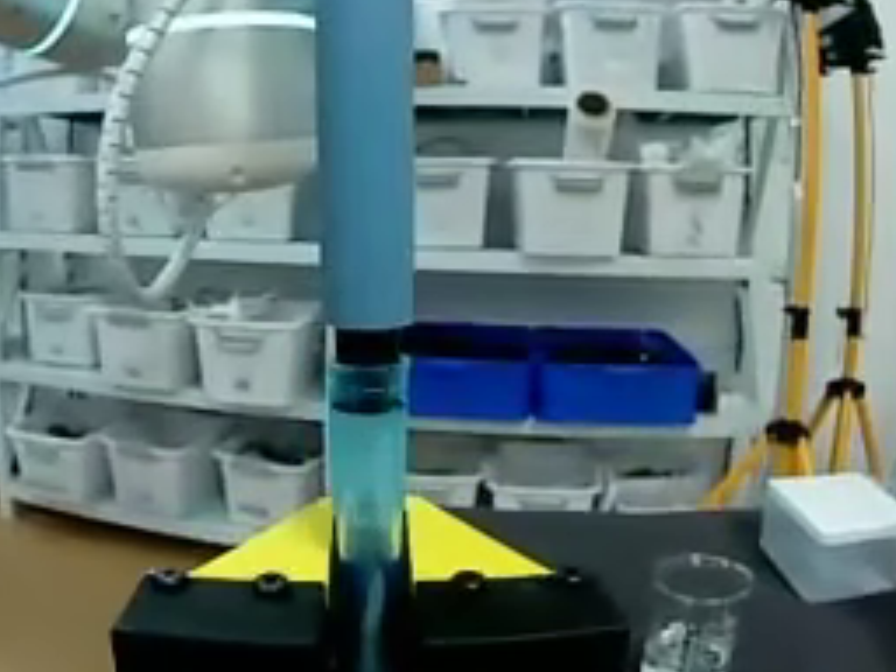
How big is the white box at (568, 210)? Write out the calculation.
True span ≈ 26.6 cm
Endpoints: (516, 210), (624, 210)
Span in pixels = 624 − 516 = 108 px
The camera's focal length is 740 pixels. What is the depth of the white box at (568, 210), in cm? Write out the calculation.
Depth = focal length × true span / span in pixels = 740 × 26.6 / 108 = 182.3 cm
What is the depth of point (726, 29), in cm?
169.3
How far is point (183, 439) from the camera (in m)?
2.172
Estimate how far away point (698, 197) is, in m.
1.716
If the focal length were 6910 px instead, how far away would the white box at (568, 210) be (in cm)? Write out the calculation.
Depth = focal length × true span / span in pixels = 6910 × 26.6 / 108 = 1701.9 cm
